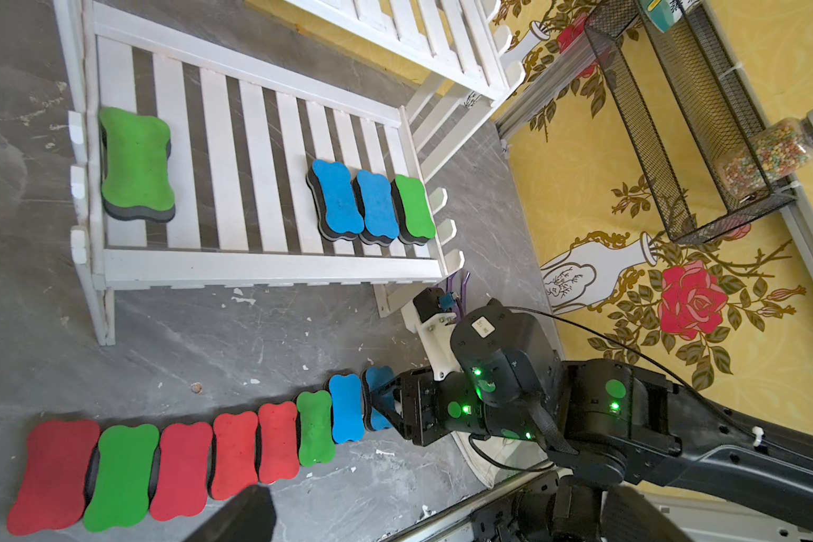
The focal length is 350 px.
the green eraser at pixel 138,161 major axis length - 7.2 cm
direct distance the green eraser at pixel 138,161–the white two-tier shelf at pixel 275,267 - 10.5 cm
